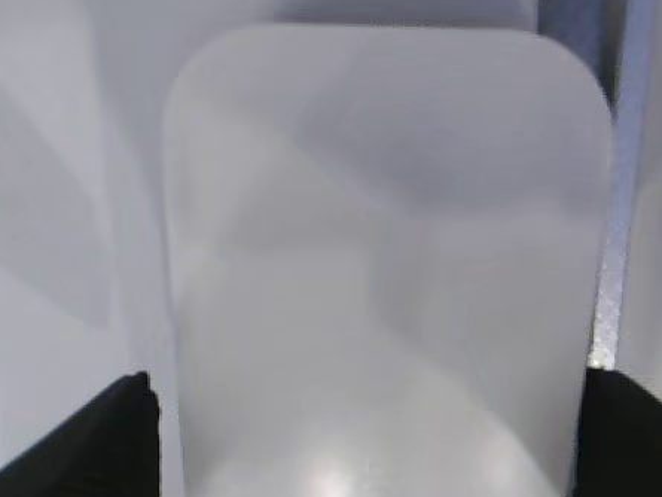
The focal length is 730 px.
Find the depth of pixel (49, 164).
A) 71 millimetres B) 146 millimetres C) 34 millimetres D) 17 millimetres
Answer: B
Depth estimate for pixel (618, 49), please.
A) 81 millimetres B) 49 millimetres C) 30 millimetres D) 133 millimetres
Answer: D
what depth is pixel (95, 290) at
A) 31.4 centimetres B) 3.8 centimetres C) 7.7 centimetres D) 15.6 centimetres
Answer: D
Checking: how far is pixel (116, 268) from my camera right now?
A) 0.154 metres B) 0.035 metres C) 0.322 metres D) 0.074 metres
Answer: A
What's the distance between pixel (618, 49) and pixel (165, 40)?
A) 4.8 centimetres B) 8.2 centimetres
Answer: B
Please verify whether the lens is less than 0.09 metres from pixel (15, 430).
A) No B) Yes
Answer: A
